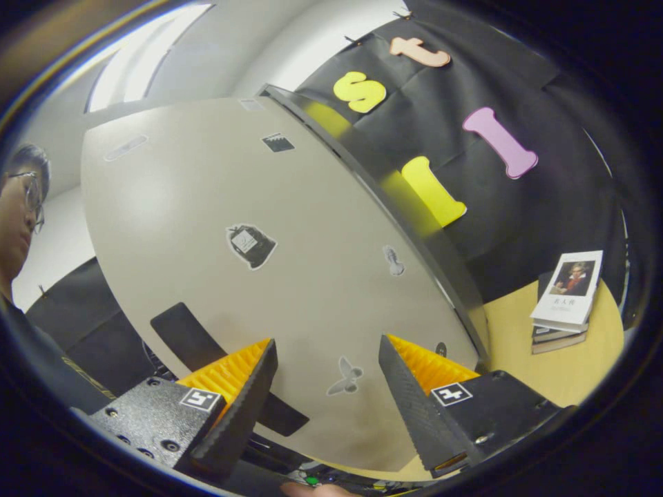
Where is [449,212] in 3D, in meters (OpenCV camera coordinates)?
(0.440, -0.155, 0.733)

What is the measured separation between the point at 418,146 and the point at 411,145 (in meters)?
0.03

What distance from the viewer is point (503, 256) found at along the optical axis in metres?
0.62

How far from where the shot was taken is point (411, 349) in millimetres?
115

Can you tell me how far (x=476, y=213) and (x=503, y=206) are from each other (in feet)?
0.38

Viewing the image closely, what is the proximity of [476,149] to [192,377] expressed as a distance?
0.96m

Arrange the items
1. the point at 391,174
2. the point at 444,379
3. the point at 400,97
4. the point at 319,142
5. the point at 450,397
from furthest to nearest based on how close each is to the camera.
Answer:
the point at 400,97
the point at 391,174
the point at 319,142
the point at 444,379
the point at 450,397

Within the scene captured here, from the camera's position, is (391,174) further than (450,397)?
Yes

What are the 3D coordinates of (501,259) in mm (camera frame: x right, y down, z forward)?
(612, 41, 621)

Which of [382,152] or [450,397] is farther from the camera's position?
[382,152]

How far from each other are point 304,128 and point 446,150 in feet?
2.08

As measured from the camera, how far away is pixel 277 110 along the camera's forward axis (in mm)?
359

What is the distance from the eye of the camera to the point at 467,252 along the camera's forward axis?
69.8 cm

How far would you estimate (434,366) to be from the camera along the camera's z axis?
9.3 centimetres

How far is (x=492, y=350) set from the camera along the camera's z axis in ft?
1.40

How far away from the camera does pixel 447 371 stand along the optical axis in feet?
0.28

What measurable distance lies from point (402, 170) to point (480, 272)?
1.770 feet

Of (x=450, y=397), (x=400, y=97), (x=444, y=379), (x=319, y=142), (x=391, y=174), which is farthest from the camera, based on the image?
(x=400, y=97)

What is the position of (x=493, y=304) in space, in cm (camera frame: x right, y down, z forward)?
(56.4, 21.1, 59.3)

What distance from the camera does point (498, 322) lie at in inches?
19.86

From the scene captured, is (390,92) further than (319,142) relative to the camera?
Yes

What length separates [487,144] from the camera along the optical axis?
0.58m

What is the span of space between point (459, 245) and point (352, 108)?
81.4 centimetres
